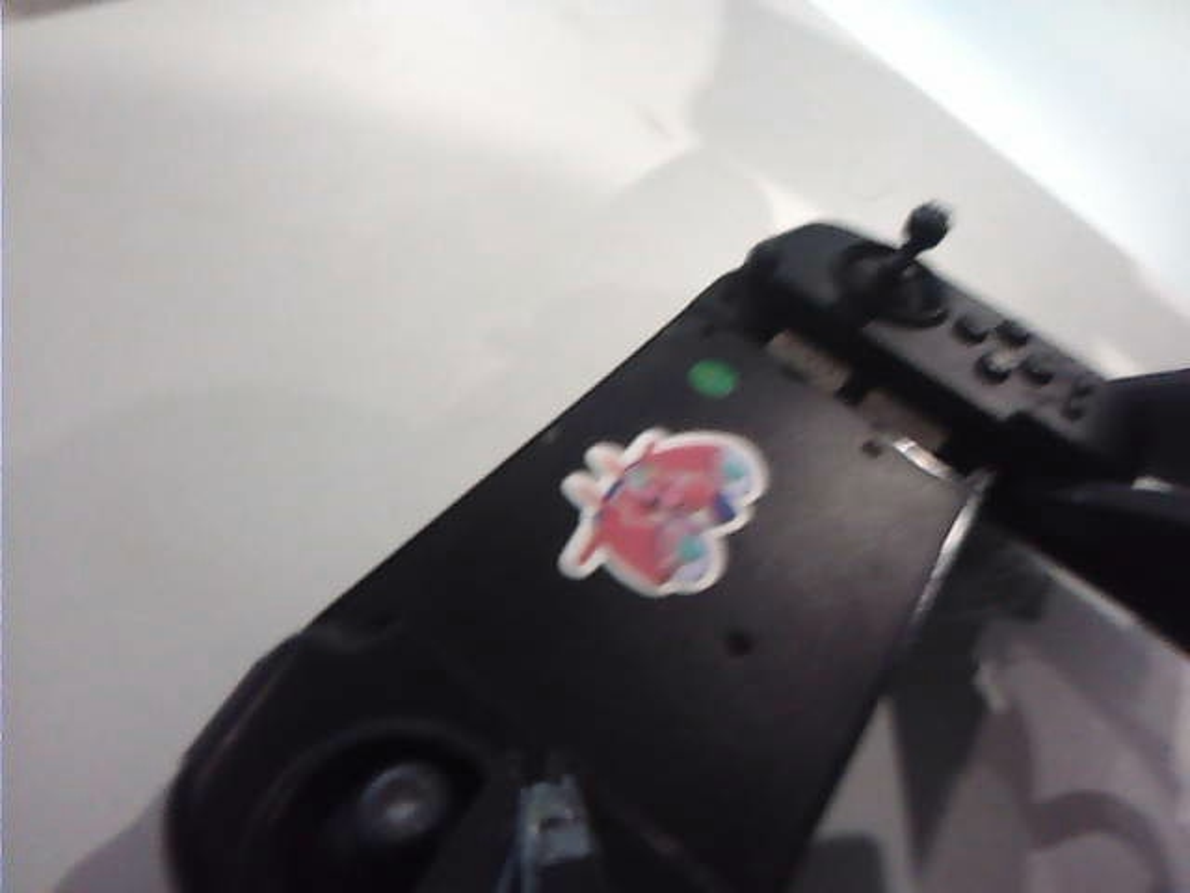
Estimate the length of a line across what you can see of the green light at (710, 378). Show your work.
Physical span ≈ 1.2 cm
Endpoints: (688, 378), (737, 378)
Span in pixels = 737 − 688 = 49 px
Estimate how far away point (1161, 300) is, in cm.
35.8
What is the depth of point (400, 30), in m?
0.26
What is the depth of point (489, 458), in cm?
18.7
